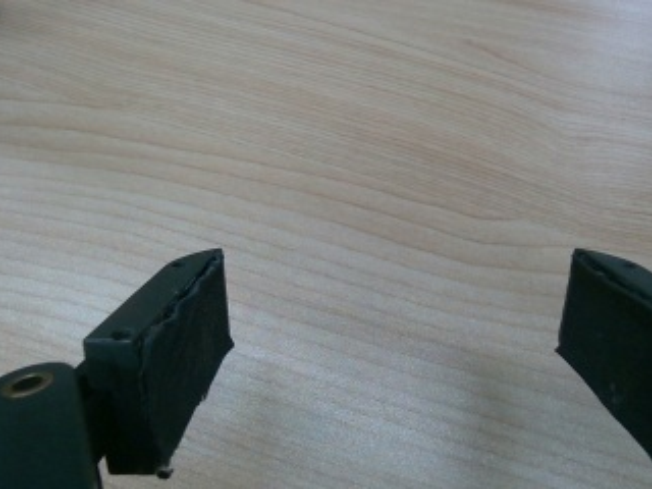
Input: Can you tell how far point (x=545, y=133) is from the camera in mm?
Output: 168 mm
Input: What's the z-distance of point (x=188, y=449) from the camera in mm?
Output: 115 mm
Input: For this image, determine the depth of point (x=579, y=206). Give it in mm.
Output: 149 mm
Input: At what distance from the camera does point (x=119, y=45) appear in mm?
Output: 204 mm
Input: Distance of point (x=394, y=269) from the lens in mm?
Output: 139 mm
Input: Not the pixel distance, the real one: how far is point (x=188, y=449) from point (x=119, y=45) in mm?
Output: 177 mm
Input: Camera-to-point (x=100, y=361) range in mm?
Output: 65 mm
